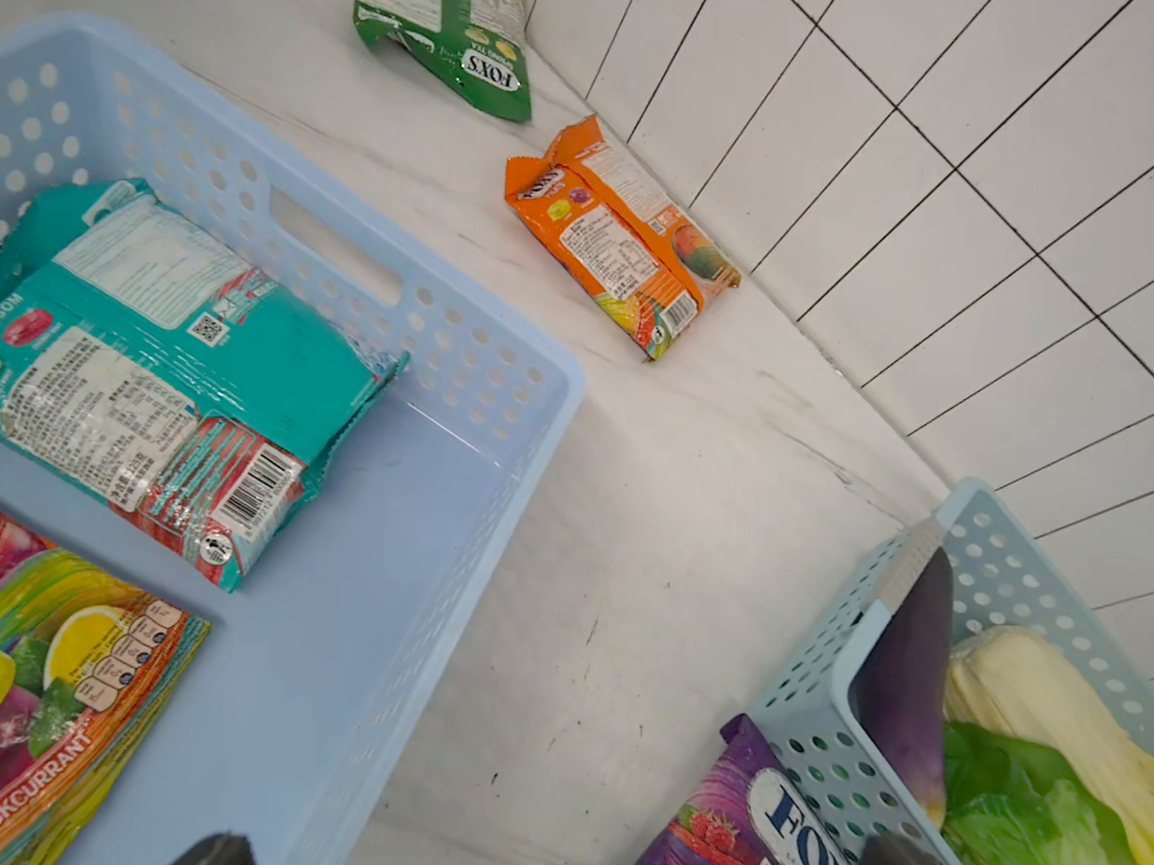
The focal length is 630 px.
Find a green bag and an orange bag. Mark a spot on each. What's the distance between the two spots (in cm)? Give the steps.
Green bag: at (434, 0), depth: about 46.8 cm
Orange bag: at (590, 202), depth: about 43.4 cm
Offset across the image: about 19.3 cm
Depth offset = 46.8 - 43.4 = 3.4 cm
Distance = sqrt(offset across the image^2 + depth offset^2) = sqrt(19.3^2 + 3.4^2) = 19.6 cm
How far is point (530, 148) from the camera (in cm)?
47.4
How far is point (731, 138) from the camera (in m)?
0.51
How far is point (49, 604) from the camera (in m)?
0.23
